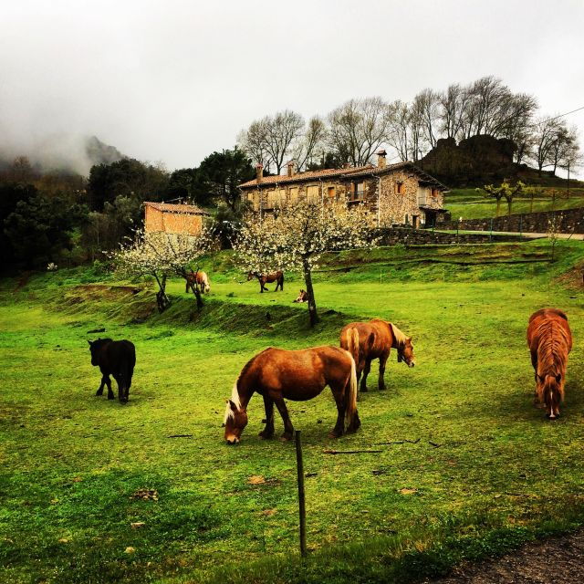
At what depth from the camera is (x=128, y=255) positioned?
3850cm

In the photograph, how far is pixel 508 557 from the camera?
17.4 ft

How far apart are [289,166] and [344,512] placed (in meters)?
68.4

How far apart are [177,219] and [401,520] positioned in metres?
64.4

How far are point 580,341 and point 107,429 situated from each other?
1378cm

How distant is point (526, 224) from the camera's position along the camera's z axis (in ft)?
163

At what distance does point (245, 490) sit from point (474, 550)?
3.53m

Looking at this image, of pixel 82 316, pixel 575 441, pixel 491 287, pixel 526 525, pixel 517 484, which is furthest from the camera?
pixel 82 316

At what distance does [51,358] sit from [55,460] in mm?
13373

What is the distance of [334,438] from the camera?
32.5ft

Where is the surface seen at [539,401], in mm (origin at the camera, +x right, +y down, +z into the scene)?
(5081, 2236, 10414)

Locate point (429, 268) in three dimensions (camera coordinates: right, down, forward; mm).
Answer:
(9897, -1677, 36594)

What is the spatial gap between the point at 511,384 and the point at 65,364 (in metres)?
16.4

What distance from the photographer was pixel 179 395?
14.8 meters

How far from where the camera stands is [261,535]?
626 centimetres

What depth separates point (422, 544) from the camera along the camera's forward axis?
544 cm

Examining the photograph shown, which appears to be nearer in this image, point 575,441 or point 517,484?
point 517,484

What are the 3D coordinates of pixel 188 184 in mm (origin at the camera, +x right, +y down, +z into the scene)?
(-15437, -15981, 75688)

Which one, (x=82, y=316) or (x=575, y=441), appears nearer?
(x=575, y=441)

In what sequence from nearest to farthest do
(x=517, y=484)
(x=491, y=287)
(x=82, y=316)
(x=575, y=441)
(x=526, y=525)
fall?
(x=526, y=525), (x=517, y=484), (x=575, y=441), (x=491, y=287), (x=82, y=316)

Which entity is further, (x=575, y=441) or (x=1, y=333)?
(x=1, y=333)

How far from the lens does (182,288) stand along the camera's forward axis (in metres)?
41.4

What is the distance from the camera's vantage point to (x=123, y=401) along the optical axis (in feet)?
46.8
